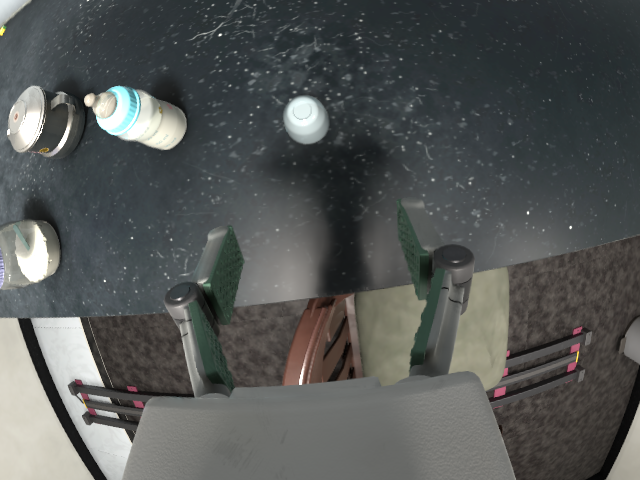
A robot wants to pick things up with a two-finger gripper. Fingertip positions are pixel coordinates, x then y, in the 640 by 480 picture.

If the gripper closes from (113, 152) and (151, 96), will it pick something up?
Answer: No

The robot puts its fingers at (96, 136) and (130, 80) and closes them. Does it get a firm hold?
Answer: Yes

